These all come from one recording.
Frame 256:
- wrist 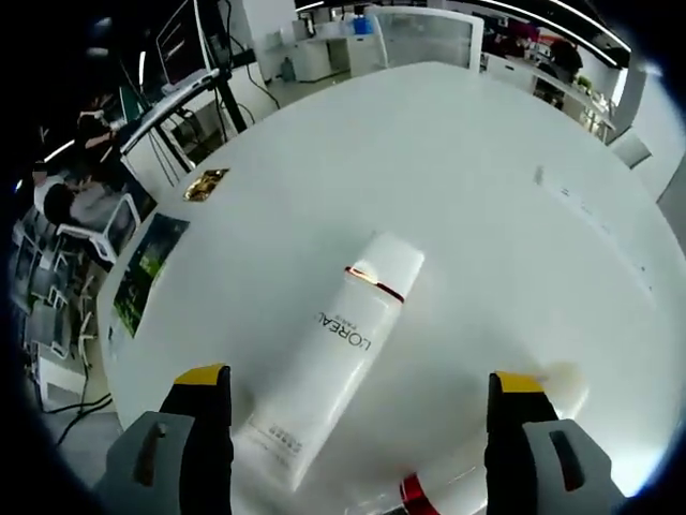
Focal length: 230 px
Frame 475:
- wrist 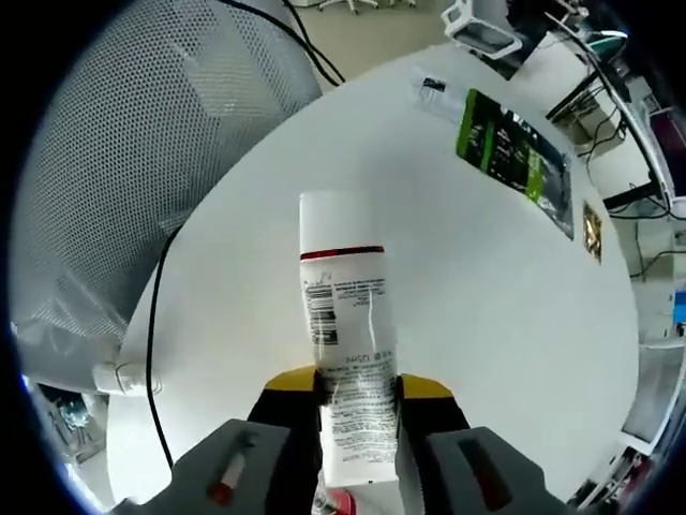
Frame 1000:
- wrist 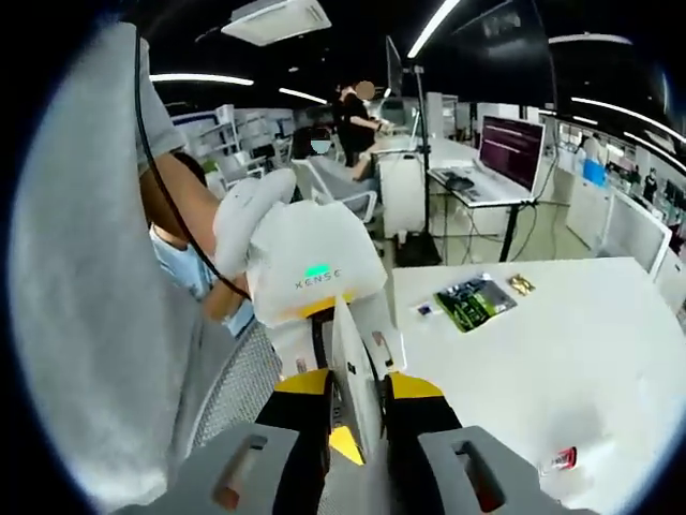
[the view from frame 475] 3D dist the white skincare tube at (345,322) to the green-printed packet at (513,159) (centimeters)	20.2
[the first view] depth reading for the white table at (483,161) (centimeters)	21.2
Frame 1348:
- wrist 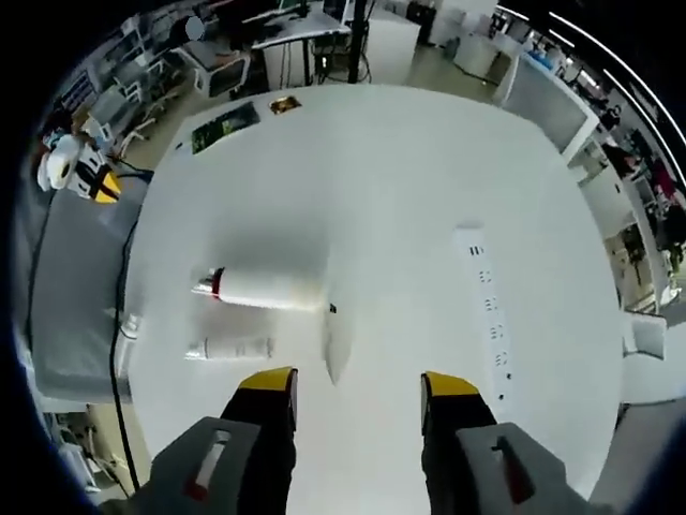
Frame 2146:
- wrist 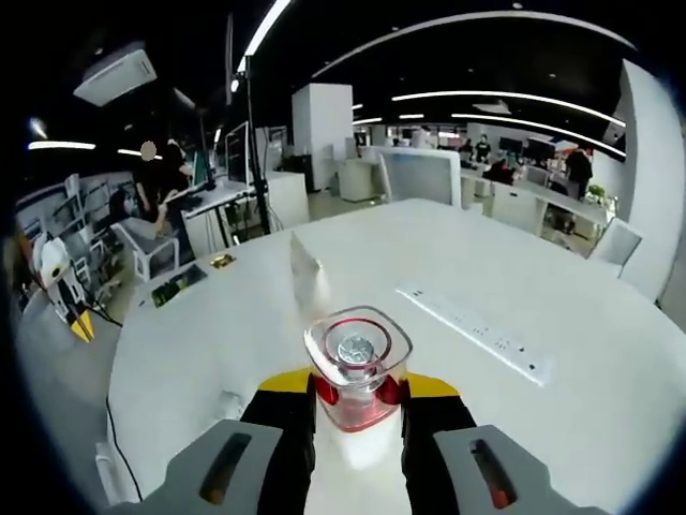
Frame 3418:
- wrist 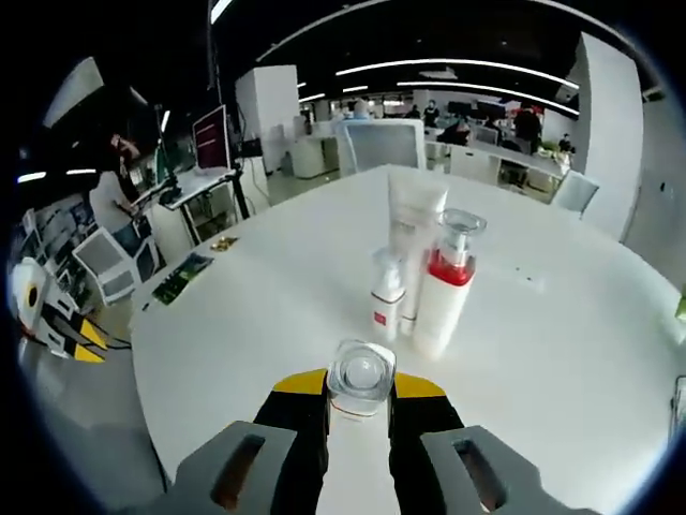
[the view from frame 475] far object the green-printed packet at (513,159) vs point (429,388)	green-printed packet at (513,159)
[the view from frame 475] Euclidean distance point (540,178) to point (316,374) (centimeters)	25.3
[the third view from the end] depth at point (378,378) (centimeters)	24.4
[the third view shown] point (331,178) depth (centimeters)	139.9
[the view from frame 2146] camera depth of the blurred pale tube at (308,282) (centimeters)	12.2
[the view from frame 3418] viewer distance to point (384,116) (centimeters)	466.8
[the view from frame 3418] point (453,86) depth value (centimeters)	353.4
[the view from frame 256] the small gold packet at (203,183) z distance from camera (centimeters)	24.8
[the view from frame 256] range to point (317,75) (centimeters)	244.5
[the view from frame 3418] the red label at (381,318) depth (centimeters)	22.8
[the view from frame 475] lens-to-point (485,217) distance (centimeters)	15.0
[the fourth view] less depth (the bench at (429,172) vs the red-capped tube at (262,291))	red-capped tube
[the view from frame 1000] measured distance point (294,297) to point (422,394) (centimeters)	6.9
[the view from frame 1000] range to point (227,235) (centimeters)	8.3
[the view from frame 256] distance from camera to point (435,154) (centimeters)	22.0
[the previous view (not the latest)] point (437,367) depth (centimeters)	25.0
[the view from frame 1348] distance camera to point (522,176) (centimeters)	38.5
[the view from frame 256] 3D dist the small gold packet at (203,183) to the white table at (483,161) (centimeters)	36.2
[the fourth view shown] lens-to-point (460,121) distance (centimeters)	41.7
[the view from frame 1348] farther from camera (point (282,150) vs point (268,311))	point (282,150)
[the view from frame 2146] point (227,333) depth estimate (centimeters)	30.5
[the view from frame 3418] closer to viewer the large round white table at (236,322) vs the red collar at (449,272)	red collar
